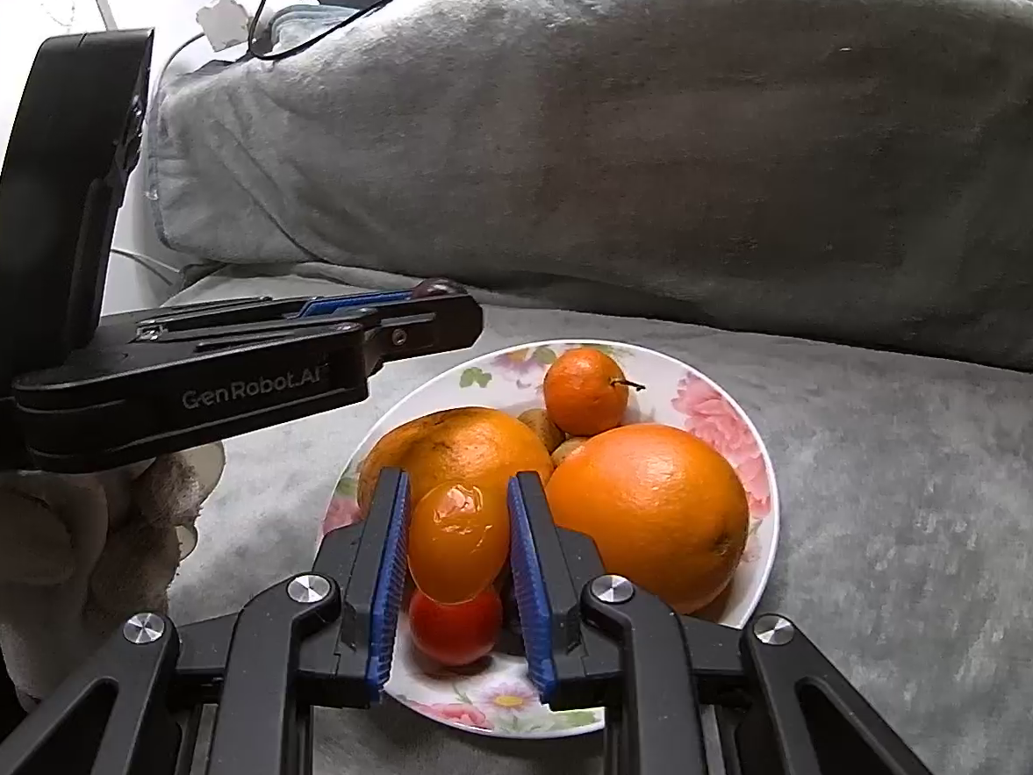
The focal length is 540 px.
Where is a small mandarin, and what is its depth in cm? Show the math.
Location: (585, 392)
Endpoints: (555, 425), (617, 362)
Size in pixels = sqrt((617 - 555)**2 + (425 - 362)**2) = 88 px
Actual size ~ 3.7 cm
Distance = focal length * actual size / size in pixels = 540 * 3.7 / 88 = 22.7 cm
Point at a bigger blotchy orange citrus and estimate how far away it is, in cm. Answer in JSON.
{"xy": [462, 445], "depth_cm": 17.9}
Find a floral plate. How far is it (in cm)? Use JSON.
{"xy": [756, 462], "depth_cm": 17.6}
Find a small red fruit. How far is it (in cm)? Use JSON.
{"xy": [454, 625], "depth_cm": 15.2}
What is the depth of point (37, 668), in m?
0.102
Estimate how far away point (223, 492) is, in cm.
28.6
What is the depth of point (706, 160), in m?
0.226
